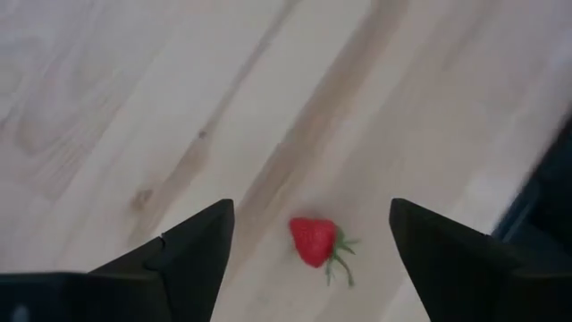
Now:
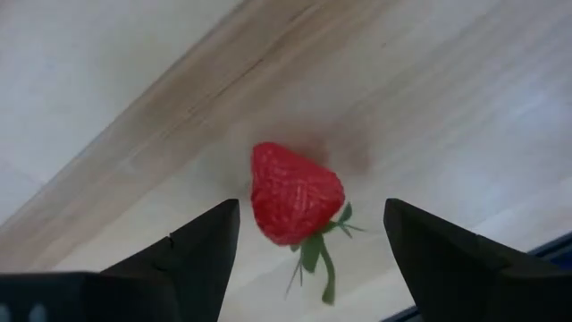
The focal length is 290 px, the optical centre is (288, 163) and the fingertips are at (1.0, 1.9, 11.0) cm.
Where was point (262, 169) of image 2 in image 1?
[295, 231]
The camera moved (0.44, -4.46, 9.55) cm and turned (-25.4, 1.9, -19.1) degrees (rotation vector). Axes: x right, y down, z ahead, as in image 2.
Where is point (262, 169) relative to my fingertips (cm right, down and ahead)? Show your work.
Same point in image 1: (295, 231)
Lens distortion: small
With the camera's turn undone = (295, 231) rotated by (25.4, -1.9, 19.1) degrees = (284, 100)
Disparity in y = 100 - 169 = -69 px
Pixels from centre = 100 - 163 = -63 px
Depth = (focal length × move down - pixels from centre × move ahead) / disparity = (290 × (-4.46) - (-63) × 9.55) / (-69) = (-1293.4 - (-601.65)) / (-69) = -691.75 / (-69) = 10.0 cm
Right of the camera = (x - centre x) × depth / focal length = (262 - 288) × 10.0 / 290 = -0.9 cm
Down from the camera = (y - centre y) × depth / focal length = (169 - 163) × 10.0 / 290 = 0.2 cm
Offset = (right, down, depth) - fingertips = (-0.9, 0.2, 10.0) - (1.0, 1.9, 11.0) = (-1.9, -1.7, -1.0) cm
Is that point where the fingertips would close? no
